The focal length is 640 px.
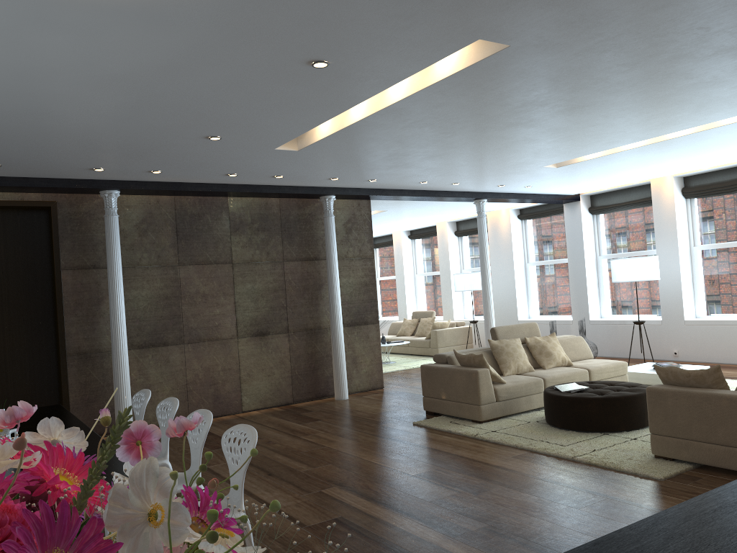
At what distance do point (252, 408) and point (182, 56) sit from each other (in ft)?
18.7

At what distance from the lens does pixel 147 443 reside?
1.98 feet

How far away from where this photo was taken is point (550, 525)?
3.89m

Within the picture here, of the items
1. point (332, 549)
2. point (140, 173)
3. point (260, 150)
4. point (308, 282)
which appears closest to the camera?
point (332, 549)

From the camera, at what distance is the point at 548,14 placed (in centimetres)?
362

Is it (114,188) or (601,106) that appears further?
(114,188)

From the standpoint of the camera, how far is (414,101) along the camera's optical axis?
5107 millimetres

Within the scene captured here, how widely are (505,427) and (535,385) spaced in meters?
0.89

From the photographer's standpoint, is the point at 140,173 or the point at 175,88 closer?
the point at 175,88

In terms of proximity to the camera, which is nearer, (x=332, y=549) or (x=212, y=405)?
(x=332, y=549)

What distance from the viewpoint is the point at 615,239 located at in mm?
11701

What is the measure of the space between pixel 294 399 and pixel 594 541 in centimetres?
780

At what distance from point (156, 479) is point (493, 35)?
12.8ft

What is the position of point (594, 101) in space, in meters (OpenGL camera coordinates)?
(1.95, 1.51, -5.49)

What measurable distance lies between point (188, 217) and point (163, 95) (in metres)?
3.87

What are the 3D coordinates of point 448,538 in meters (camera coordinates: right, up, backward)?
(0.47, -1.57, -3.81)

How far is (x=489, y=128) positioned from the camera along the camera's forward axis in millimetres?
6201

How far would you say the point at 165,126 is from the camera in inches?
209

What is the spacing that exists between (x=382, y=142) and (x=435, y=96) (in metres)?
1.52

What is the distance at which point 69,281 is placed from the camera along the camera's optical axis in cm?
746

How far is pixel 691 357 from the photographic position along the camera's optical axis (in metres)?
10.2

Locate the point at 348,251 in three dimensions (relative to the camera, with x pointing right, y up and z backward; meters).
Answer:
(-0.30, 0.37, -9.56)

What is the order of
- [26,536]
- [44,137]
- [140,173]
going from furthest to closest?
[140,173] > [44,137] > [26,536]
